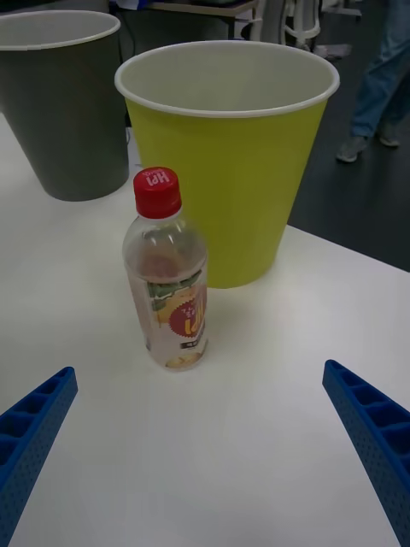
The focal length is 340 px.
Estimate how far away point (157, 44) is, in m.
2.470
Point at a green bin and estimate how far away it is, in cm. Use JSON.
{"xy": [227, 162], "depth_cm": 28.5}
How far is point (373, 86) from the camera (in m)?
1.750
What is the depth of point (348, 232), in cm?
158.9
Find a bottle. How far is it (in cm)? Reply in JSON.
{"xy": [172, 281], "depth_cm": 25.1}
